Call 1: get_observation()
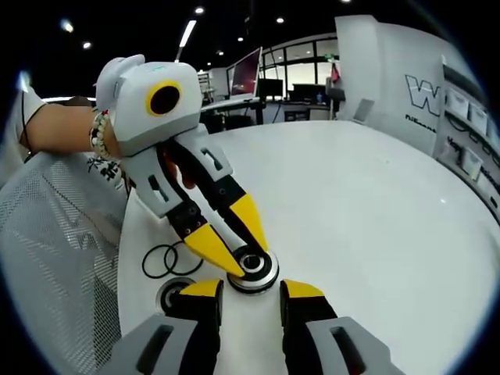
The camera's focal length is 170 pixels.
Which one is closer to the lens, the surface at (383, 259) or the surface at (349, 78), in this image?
The surface at (383, 259).

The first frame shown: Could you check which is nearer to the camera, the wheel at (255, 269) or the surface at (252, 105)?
The wheel at (255, 269).

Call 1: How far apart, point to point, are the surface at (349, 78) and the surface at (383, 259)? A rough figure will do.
2398 mm.

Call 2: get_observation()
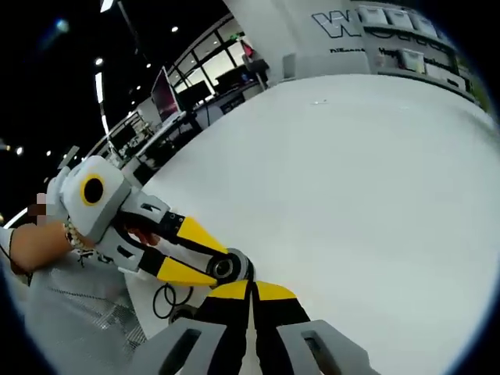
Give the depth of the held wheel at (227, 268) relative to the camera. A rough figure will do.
131 mm.

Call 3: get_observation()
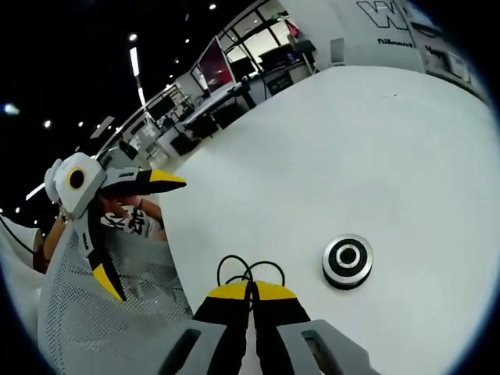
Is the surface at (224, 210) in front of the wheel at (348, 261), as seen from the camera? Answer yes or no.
No.

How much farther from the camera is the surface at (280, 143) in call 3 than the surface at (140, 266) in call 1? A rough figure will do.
157 mm.

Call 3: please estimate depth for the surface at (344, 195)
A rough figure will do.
163 mm.

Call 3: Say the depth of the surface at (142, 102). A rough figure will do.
3439 mm.

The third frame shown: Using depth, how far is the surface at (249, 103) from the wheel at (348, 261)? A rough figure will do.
763 mm.

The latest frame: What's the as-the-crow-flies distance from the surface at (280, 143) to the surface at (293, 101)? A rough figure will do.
263 mm.

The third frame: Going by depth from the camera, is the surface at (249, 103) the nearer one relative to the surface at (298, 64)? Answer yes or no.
Yes.

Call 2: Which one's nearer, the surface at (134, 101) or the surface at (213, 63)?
The surface at (213, 63).

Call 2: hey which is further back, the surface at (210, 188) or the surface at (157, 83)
The surface at (157, 83).

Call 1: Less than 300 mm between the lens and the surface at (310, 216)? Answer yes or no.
Yes.

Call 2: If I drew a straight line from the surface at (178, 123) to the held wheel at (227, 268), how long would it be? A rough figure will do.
646 mm.

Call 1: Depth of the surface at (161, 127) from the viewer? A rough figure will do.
101 mm.

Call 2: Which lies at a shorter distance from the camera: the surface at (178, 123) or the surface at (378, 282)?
The surface at (378, 282).

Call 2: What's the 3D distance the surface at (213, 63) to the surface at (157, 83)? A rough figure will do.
3161 mm.

